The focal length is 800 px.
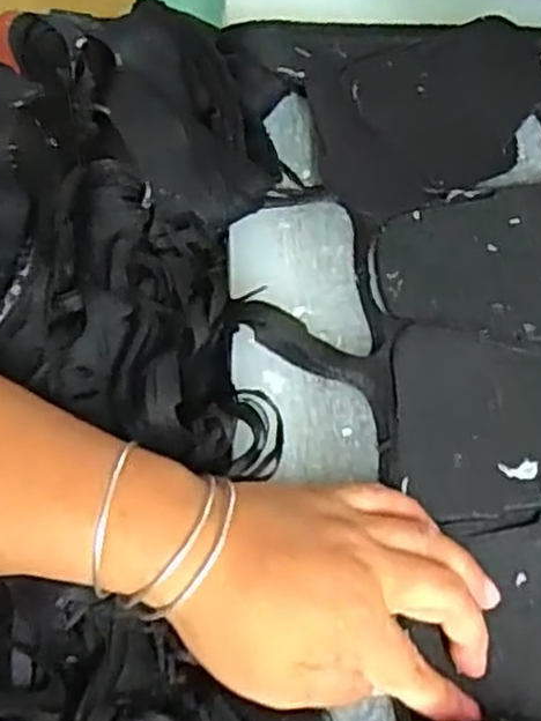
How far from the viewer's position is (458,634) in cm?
37.1

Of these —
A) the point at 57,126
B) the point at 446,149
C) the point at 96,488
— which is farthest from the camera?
the point at 446,149

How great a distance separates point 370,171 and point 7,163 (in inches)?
8.23

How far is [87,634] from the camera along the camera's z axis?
37.6 cm

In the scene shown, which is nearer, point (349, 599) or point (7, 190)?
point (349, 599)

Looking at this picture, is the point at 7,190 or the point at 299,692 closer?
the point at 299,692

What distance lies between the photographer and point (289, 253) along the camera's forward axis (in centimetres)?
46.4

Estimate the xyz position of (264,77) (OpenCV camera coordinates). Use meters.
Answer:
(-0.004, -0.171, 0.466)

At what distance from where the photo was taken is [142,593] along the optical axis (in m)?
0.343

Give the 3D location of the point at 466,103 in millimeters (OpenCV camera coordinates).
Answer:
(122, -160, 485)

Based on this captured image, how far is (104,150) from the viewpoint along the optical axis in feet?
1.364

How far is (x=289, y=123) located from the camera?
48.3 centimetres

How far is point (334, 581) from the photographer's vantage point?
1.123 feet

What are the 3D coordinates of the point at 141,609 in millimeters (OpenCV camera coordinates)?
(-53, 99, 348)

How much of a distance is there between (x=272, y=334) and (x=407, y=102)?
183 mm

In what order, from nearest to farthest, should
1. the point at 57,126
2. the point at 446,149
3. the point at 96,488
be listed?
the point at 96,488
the point at 57,126
the point at 446,149

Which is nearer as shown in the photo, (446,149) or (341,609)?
(341,609)

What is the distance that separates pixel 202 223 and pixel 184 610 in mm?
195

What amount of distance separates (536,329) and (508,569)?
4.92 inches

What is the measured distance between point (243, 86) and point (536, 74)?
0.630 feet

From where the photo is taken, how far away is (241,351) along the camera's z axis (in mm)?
432

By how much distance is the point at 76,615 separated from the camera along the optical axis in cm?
37.1

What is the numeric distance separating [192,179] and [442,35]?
204mm
